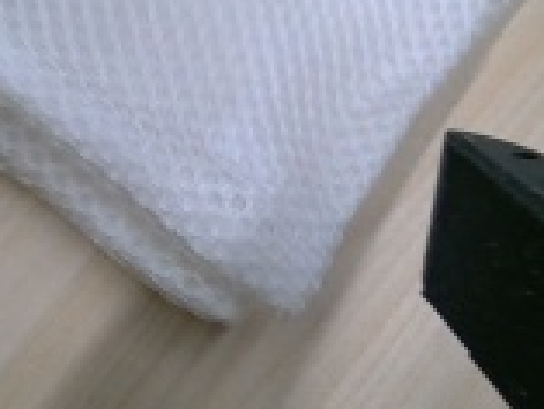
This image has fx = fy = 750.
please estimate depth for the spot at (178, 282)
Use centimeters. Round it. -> 15 cm
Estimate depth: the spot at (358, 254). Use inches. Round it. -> 7 in
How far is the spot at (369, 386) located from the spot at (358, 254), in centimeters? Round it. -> 3 cm
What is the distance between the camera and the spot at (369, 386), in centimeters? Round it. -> 16 cm
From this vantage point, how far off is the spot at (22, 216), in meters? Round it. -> 0.16 m
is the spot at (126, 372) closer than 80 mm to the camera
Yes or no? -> No
